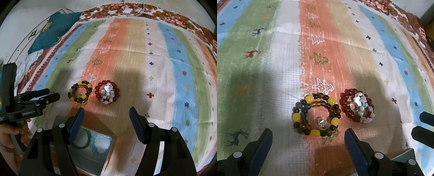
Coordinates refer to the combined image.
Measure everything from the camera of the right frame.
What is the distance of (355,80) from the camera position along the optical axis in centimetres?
27.0

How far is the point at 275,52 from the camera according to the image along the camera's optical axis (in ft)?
0.763

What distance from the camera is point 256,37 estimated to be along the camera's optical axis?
0.238m

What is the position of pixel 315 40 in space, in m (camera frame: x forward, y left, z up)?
(0.291, 0.023, 0.117)

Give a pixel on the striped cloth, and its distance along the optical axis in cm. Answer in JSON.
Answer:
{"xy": [224, 66], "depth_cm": 17.9}

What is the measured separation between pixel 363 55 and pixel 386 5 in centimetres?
81.2

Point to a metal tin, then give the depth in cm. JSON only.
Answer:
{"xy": [405, 153], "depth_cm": 14.7}

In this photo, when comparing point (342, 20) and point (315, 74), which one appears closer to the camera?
point (315, 74)

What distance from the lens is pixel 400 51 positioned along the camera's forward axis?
0.456 metres

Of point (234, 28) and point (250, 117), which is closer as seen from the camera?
point (250, 117)

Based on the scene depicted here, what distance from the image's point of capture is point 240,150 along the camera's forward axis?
0.127 metres

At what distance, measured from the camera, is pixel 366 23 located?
0.466m

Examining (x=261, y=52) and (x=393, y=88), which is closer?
(x=261, y=52)

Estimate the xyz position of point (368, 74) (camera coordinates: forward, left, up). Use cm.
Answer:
(29.6, -10.7, 3.5)

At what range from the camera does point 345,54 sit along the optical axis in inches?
11.84

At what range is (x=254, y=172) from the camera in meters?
0.057

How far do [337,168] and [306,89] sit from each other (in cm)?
14.3

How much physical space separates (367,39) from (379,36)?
9.9cm

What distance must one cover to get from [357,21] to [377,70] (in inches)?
9.73
